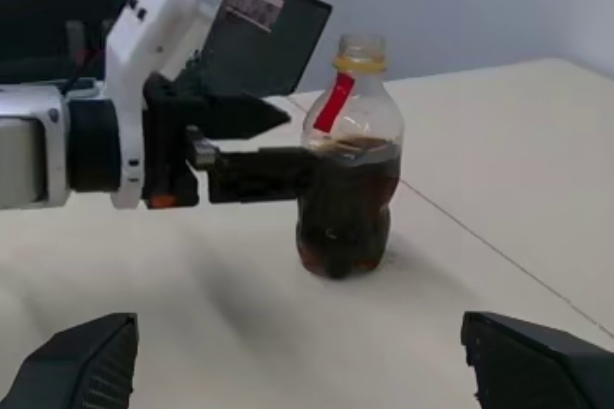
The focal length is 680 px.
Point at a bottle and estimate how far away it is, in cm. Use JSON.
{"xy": [353, 131], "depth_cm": 38.5}
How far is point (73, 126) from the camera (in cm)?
32.6
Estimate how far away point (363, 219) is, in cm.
40.7
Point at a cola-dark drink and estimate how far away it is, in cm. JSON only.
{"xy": [346, 205], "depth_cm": 39.8}
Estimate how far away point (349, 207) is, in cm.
39.9
